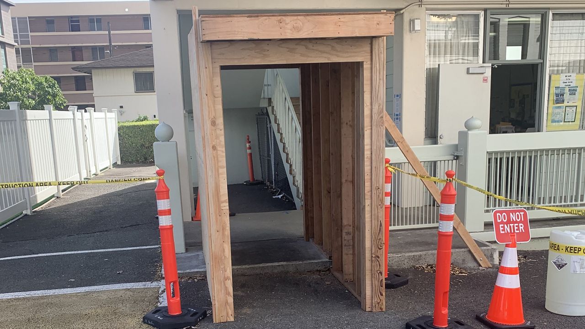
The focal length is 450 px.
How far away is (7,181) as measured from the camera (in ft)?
24.8

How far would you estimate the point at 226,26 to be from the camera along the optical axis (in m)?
3.27

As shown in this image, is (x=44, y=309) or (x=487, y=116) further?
(x=487, y=116)

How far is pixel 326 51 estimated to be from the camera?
3.61 m

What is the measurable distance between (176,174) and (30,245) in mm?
2782

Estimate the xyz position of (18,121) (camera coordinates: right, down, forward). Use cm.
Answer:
(-497, -78, 816)

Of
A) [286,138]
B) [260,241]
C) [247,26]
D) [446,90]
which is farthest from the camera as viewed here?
[286,138]

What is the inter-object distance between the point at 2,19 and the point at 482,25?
148 ft

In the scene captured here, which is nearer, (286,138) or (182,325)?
(182,325)

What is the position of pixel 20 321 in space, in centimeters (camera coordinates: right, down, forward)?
(-237, 137, 392)

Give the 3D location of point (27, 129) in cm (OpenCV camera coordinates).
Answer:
(-504, -67, 853)

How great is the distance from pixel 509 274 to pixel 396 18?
472 cm

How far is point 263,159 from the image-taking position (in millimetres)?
11680

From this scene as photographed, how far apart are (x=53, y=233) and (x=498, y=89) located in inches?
307

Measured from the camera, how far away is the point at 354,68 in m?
4.11

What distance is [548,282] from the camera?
13.0ft

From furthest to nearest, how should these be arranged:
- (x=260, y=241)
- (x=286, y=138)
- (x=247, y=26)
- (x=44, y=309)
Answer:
1. (x=286, y=138)
2. (x=260, y=241)
3. (x=44, y=309)
4. (x=247, y=26)

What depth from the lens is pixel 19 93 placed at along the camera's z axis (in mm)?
30391

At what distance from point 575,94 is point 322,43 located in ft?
20.4

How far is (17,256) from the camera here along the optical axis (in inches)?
231

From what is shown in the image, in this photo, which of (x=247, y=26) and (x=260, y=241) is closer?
(x=247, y=26)

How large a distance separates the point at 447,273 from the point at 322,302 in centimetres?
127

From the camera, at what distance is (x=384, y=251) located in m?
3.99
